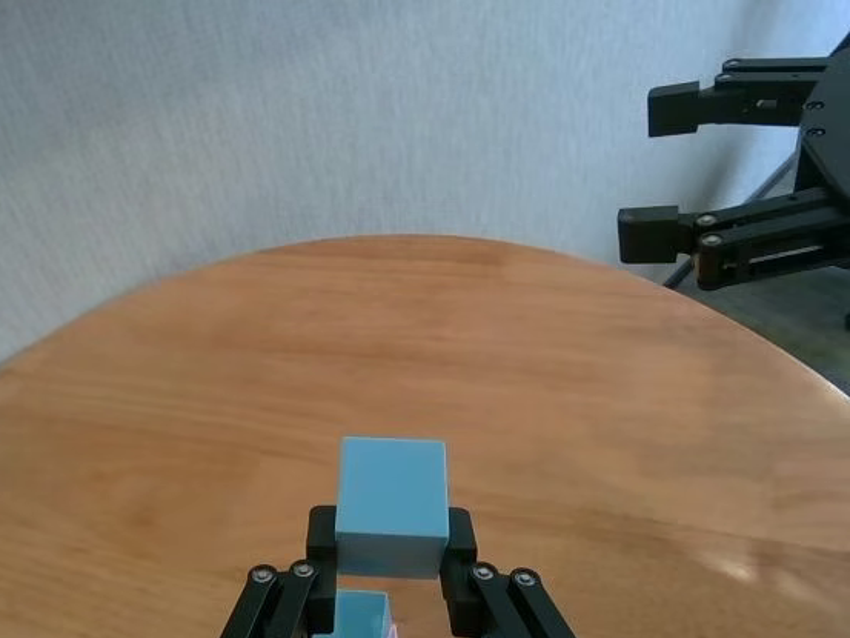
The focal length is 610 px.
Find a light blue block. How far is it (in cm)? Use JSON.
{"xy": [391, 521], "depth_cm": 15.7}
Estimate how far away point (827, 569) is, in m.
0.252
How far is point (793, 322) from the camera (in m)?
1.443
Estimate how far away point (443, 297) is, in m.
0.422
